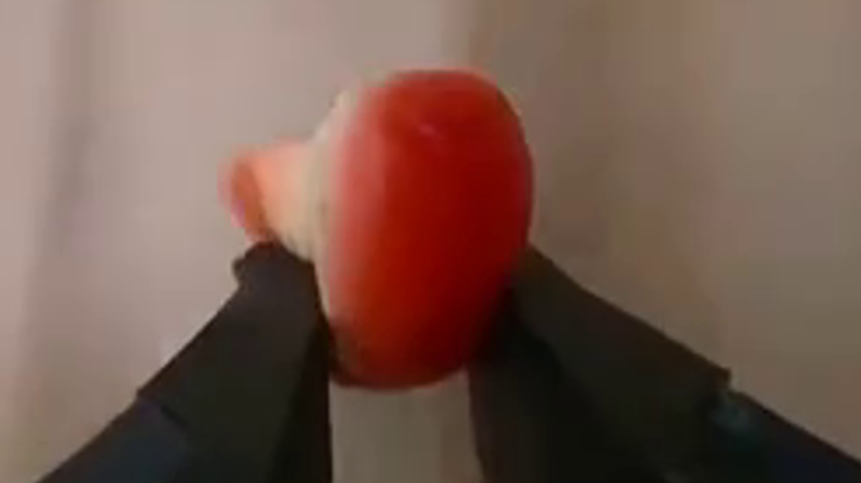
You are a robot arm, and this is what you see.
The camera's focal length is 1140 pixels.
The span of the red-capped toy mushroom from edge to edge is 2 cm.
